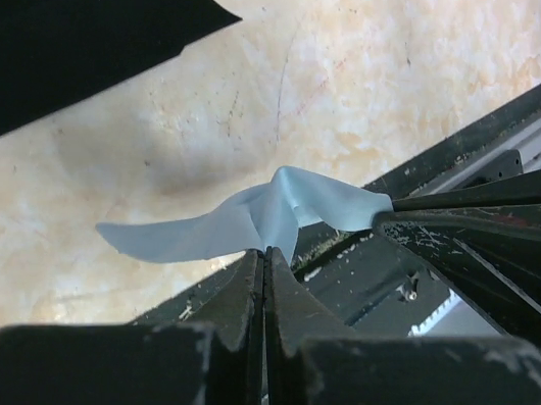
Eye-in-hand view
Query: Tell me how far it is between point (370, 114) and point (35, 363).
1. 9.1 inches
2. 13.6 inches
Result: 2.
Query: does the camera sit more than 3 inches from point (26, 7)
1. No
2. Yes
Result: 2.
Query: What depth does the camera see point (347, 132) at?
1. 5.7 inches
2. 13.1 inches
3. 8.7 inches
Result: 2.
